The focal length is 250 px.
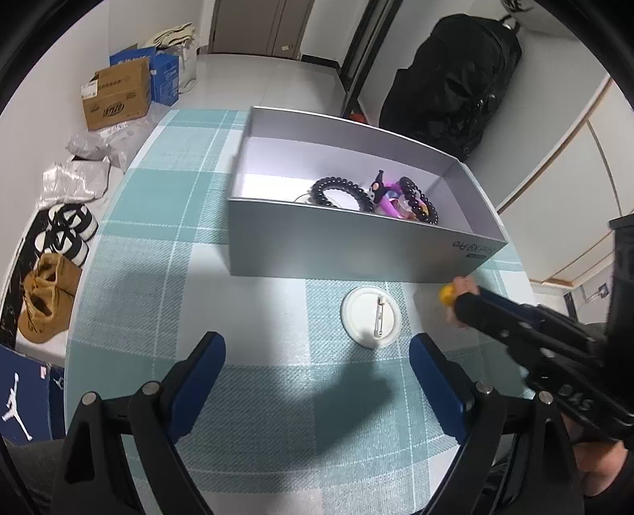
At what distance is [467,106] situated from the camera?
0.355 meters

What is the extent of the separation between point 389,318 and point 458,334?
0.218 ft

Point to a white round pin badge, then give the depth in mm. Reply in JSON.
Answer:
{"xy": [372, 317], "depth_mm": 150}

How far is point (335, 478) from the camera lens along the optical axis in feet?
0.302

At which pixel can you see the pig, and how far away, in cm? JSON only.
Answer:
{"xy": [463, 285], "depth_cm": 13.8}

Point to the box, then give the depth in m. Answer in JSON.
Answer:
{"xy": [356, 247], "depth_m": 0.129}

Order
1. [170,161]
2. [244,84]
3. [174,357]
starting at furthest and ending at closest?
[244,84] → [170,161] → [174,357]

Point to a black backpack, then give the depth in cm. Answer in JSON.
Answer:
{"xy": [453, 86], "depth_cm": 34.0}

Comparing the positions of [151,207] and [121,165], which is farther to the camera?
[121,165]

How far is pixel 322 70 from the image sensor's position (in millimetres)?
1747

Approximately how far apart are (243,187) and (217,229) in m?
0.045

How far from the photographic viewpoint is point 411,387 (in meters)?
0.132

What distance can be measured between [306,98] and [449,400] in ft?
5.159

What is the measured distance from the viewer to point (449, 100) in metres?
0.367

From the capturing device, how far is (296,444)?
0.100 metres

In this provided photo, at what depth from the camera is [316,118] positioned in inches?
6.17

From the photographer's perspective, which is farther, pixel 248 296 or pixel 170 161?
pixel 170 161

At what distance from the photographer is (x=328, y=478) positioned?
9.1 centimetres

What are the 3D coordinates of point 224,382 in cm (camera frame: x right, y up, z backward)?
(-4.7, -6.3, -10.8)

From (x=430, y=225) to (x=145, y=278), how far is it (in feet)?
0.539

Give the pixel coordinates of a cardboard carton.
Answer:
[117, 94]

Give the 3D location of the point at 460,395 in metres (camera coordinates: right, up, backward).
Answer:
(0.047, -0.044, -0.062)
